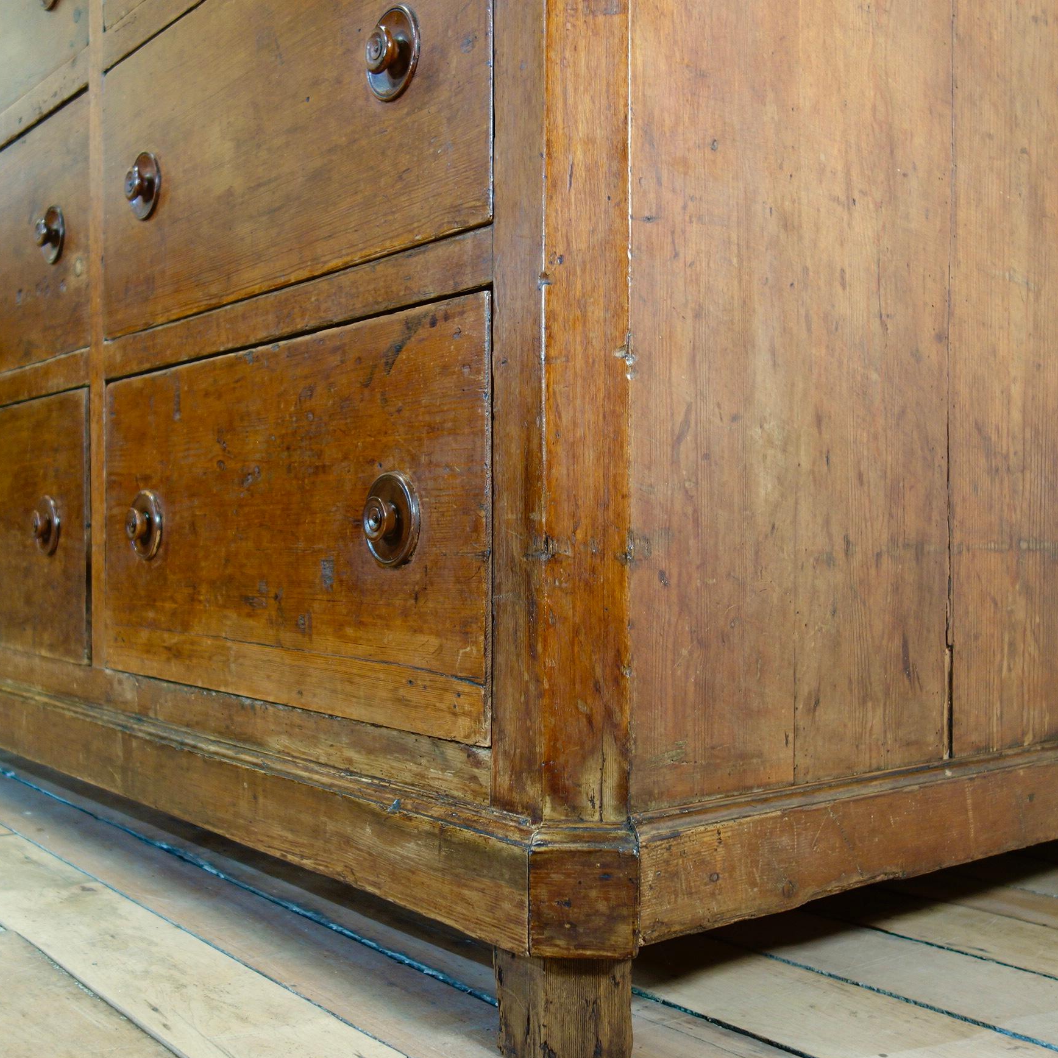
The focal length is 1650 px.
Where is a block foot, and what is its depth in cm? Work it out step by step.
Pixel: (565, 1014)
Endpoints: (495, 989), (632, 1039)
Apparent span = √((632 − 495)² + (1039 − 989)²) = 146 px
Real span ≈ 8.0 cm
Distance from the camera = focal length × real span / apparent span = 1650 × 8.0 / 146 = 90.4 cm
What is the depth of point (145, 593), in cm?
127.6
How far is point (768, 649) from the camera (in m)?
0.98
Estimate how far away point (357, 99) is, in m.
1.04
